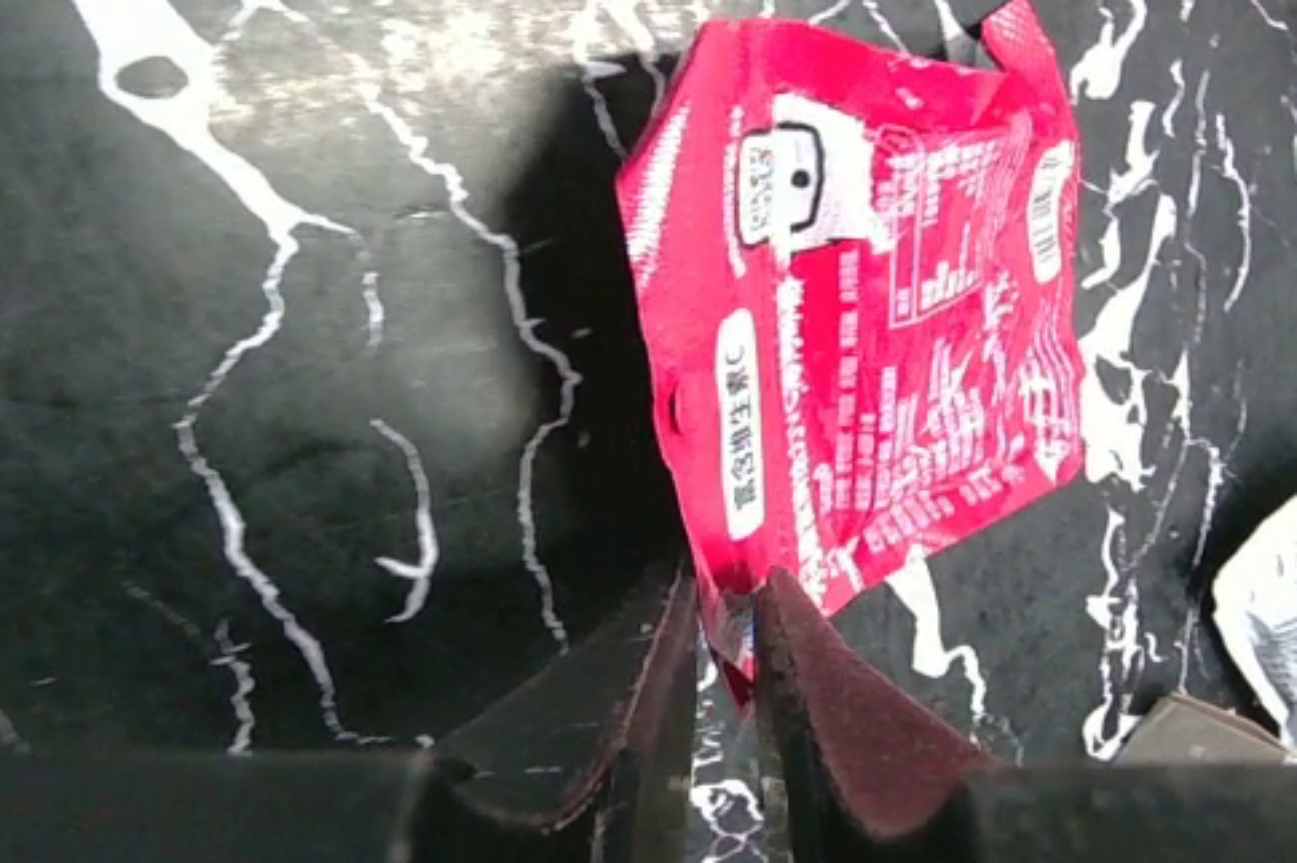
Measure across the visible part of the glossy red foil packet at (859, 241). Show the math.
Physical size ≈ 8.3 cm
Opposite edges: (825, 31), (912, 563)
Size in the image = √((912 - 825)² + (563 - 31)²) = 539 px
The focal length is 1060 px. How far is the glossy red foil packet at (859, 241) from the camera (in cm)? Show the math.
Distance = focal length × physical size / size in the image = 1060 × 8.3 / 539 = 16.3 cm
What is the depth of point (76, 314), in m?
0.113
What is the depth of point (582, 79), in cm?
13.7
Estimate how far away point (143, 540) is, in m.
0.121
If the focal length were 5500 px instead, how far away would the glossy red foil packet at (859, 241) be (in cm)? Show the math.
Distance = focal length × physical size / size in the image = 5500 × 8.3 / 539 = 84.7 cm
